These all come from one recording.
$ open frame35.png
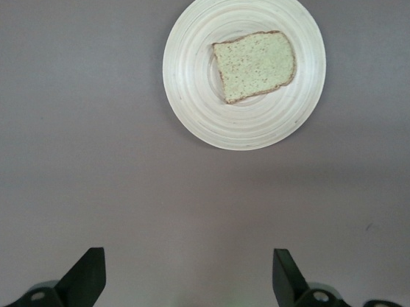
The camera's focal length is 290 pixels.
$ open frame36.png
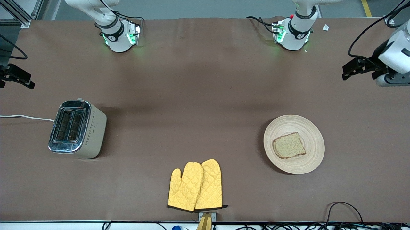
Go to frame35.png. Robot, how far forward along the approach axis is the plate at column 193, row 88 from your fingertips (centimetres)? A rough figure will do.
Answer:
41 cm
